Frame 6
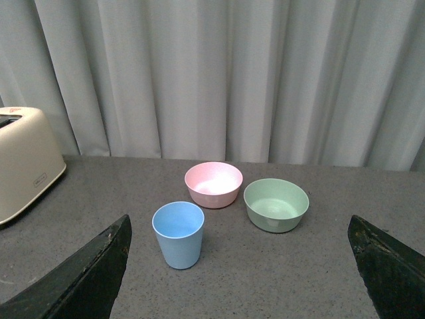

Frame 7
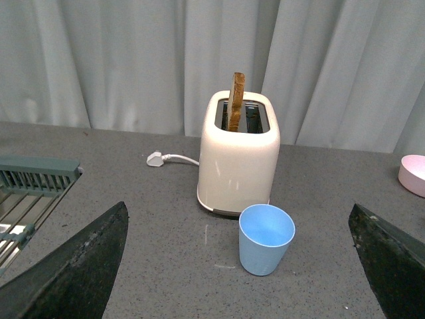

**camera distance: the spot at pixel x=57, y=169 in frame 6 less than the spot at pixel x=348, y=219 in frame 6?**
no

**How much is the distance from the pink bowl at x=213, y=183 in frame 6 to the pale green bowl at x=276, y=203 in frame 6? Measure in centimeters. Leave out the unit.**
14.9

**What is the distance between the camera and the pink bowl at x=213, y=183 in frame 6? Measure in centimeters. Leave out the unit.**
60.9

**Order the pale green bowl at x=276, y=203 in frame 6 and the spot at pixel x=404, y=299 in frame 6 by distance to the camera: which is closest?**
spot at pixel x=404, y=299 in frame 6

